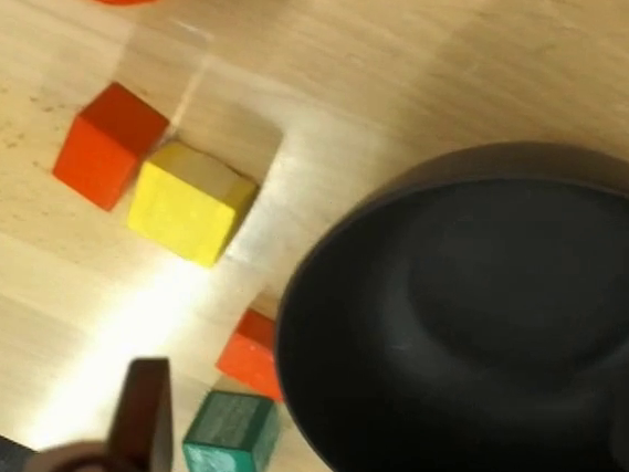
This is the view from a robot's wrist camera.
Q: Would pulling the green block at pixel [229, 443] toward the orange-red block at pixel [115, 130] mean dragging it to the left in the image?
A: Yes
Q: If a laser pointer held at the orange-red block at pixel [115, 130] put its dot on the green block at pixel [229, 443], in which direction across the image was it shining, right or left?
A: Right
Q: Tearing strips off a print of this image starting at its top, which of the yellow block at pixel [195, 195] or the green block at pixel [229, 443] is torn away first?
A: The yellow block
